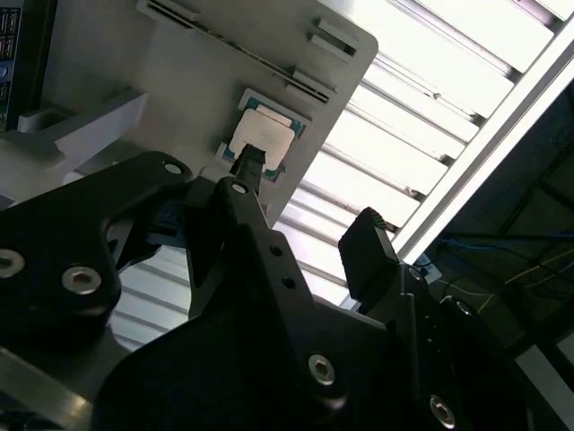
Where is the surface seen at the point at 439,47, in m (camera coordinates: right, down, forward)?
(0.116, -0.125, 0.265)

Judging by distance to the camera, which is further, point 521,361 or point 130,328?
point 521,361

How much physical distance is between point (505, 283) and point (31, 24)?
1591 mm

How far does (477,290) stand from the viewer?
1419mm

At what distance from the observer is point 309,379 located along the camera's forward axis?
6.0 centimetres

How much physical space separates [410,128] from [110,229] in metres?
0.270

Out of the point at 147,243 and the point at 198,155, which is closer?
the point at 147,243

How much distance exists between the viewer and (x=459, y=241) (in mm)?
1256

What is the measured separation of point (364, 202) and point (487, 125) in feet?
0.391

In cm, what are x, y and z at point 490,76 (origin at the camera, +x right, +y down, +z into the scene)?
(16.0, -10.6, 27.5)

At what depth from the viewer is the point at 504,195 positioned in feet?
3.999

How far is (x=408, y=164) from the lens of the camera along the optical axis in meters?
0.311

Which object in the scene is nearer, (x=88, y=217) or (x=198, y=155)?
(x=88, y=217)

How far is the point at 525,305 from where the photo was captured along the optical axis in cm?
135.3

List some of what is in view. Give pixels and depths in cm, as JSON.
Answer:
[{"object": "cpu", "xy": [262, 137], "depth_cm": 27.8}]

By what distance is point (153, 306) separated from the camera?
396 millimetres

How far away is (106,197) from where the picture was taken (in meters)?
0.085

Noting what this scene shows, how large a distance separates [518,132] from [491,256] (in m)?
1.191
